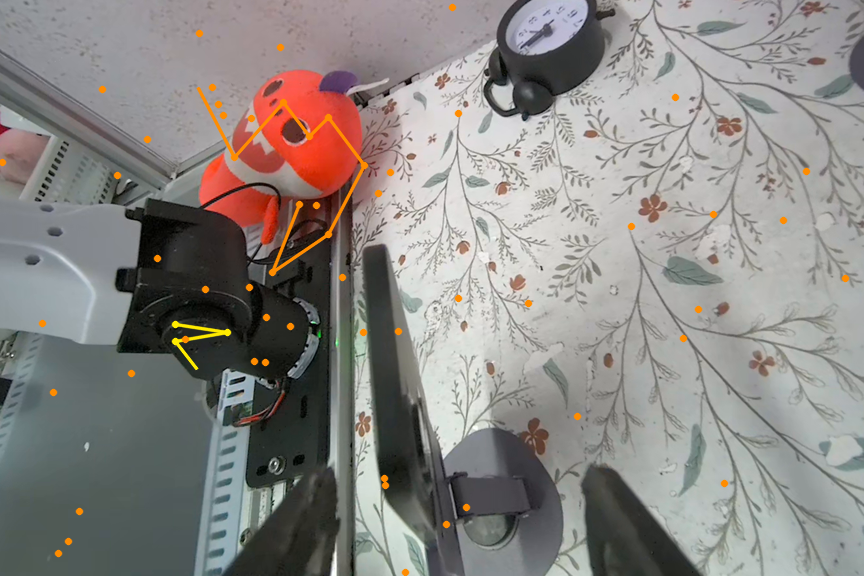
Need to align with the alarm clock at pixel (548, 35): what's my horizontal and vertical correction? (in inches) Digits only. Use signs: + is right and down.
+3.0, -2.6
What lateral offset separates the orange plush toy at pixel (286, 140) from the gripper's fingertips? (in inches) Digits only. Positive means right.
-5.7
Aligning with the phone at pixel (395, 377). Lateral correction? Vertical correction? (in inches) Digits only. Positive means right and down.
-0.6, -0.3
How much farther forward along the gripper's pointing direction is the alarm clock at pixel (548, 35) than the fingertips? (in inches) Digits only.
13.1
